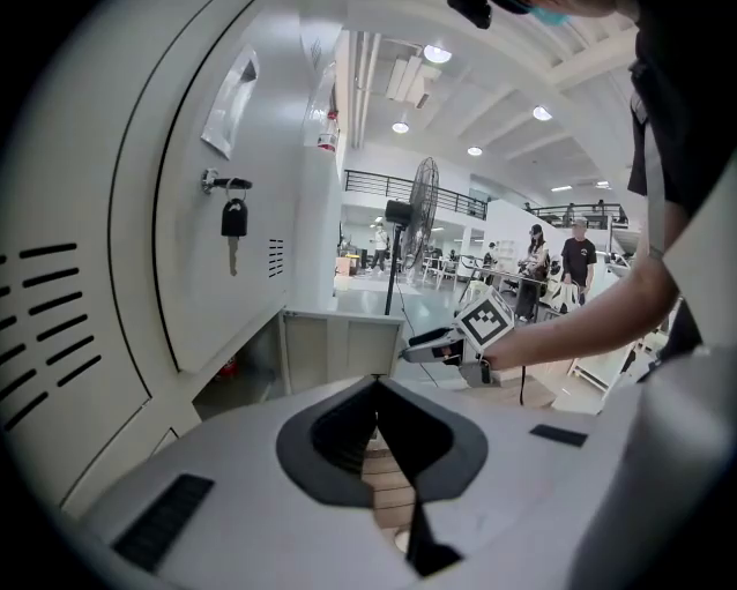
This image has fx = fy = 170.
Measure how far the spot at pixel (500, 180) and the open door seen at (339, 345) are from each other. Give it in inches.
298.4in

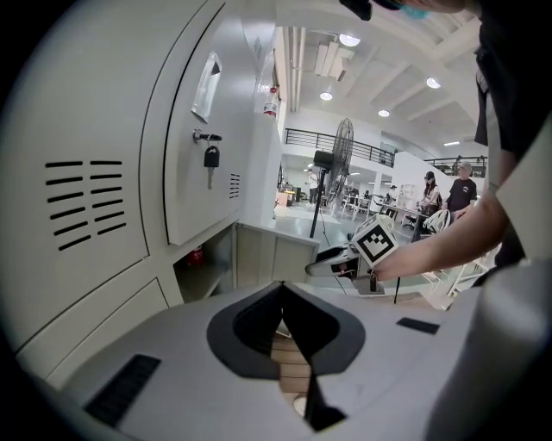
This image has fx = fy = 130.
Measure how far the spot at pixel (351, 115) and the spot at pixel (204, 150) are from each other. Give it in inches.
258.8in

